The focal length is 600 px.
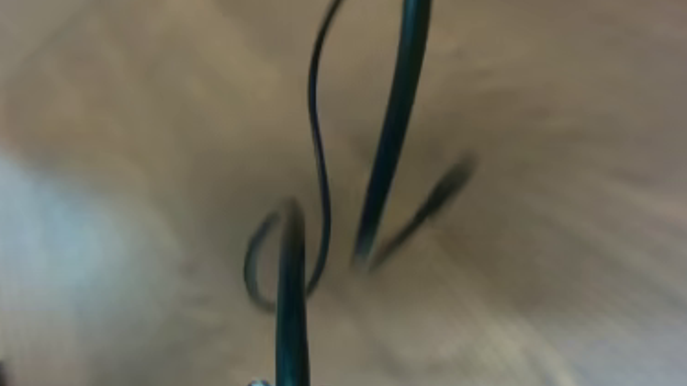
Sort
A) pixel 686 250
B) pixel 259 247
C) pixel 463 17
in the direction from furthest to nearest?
pixel 463 17, pixel 259 247, pixel 686 250

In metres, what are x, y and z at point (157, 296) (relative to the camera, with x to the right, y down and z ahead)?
(-0.156, 0.087, 0.487)

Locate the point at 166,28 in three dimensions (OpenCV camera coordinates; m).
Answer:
(-0.206, -0.190, 0.678)

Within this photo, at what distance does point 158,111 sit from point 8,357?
0.275 metres

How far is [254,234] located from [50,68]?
0.441 metres

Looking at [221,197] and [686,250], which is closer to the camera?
[686,250]

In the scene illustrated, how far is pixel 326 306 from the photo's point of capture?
0.424 metres

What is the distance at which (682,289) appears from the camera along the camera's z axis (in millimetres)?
344

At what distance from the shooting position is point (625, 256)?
14.36 inches

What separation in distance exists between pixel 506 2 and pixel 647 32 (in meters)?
0.112

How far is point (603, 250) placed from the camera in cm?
37.0

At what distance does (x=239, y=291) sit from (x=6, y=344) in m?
0.250

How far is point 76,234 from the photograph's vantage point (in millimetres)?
564

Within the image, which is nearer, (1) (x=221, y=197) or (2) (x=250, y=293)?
(2) (x=250, y=293)

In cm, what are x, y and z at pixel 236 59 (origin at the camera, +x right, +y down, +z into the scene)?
(-10.9, -13.5, 59.9)

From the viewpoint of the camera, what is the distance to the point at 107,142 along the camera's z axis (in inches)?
24.21

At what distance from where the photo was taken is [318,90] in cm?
53.0

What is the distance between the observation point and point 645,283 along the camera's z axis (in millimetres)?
353

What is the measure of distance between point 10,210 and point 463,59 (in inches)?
19.52

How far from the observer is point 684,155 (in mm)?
380

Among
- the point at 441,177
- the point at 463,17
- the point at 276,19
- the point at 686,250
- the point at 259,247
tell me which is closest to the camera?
the point at 686,250

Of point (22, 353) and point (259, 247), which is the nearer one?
point (259, 247)

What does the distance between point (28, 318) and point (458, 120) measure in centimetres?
42.3
